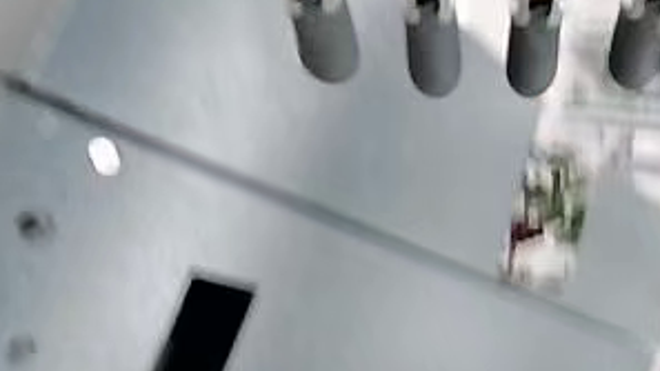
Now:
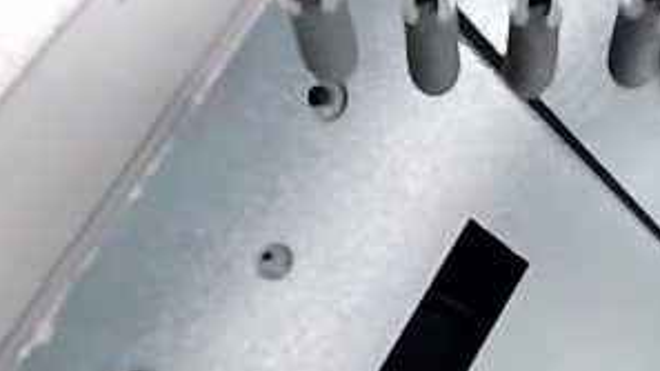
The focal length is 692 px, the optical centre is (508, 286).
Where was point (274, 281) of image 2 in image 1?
[24, 363]
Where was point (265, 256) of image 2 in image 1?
[12, 348]
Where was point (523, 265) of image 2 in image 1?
[248, 295]
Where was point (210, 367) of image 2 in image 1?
out of view
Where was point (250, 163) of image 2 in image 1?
out of view
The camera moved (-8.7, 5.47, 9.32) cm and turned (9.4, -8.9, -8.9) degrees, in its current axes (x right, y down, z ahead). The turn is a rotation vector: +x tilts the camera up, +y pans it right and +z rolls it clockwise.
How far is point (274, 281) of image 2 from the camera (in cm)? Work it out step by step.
Match in image 1: (24, 363)
Lens distortion: small
Without the rotation = (24, 363) rotated by (-9.4, 8.9, 8.9) degrees = (147, 405)
Disparity in x = 147 - 274 = -127 px
Pixels from centre = 147 - 508 = -361 px
Depth = (focal length * move right - pixels from centre * move ahead) / disparity = (692 * (-8.7) - (-361) * 9.32) / (-127) = (-6020.4 - (-3364.52)) / (-127) = -2655.88 / (-127) = 20.9 cm
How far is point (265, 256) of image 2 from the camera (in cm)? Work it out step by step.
Match in image 1: (12, 348)
Lens distortion: small
Without the rotation = (12, 348) rotated by (-9.4, 8.9, 8.9) degrees = (140, 389)
Disparity in y = 389 - 256 = 133 px
Pixels from centre = 389 - 286 = 103 px
Depth = (focal length * move down - pixels from centre * move ahead) / disparity = (692 * 5.47 - 103 * 9.32) / 133 = (3785.24 - 959.96) / 133 = 2825.28 / 133 = 21.2 cm
